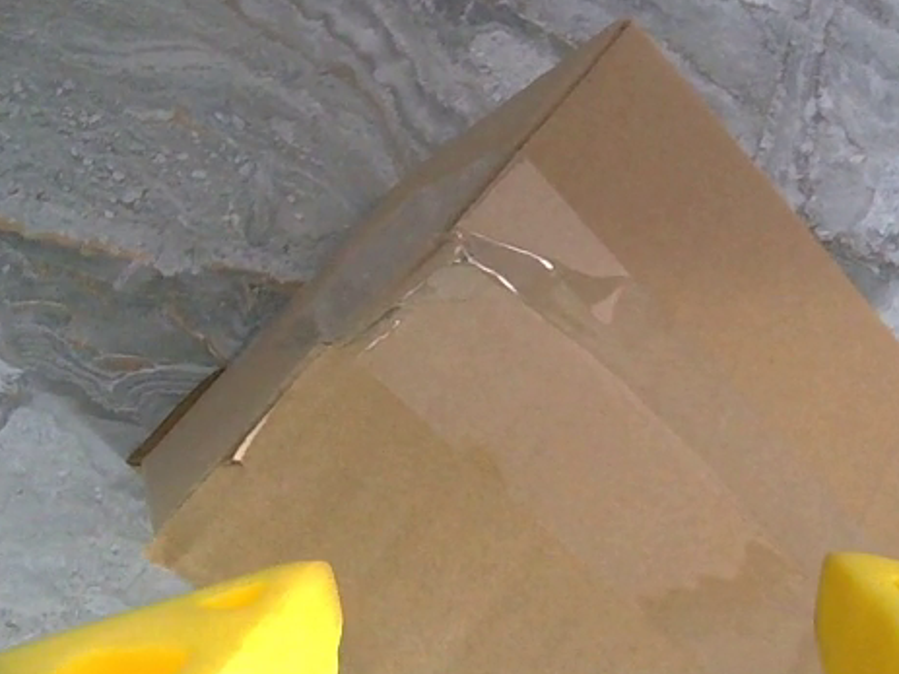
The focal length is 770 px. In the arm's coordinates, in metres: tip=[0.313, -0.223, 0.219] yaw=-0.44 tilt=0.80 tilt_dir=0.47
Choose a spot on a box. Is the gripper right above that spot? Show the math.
Box: pixel (577, 412)
Spot straight below the gripper: (451, 557)
Gap right in the image ≈ 0.023 m
Gap up in the image ≈ 0.024 m
Image right, in the arm's axes = (cos(yaw), sin(yaw)) = (cos(-0.44), sin(-0.44)) = (0.905, -0.426)
Image up, in the arm's axes = (-sin(yaw), cos(yaw)) = (0.426, 0.905)
Move = gap right · image right + gap up · image up = 0.023 · (0.905, -0.426) + 0.024 · (0.426, 0.905) = (0.031, 0.012) m
Target = tip + move = (0.313, -0.223) + (0.031, 0.012) = (0.344, -0.211) m
Length of the move = √(0.031² + 0.012²) = 0.033 m
Lined up (within 0.02 m)? 0.033 ≥ 0.02, so no
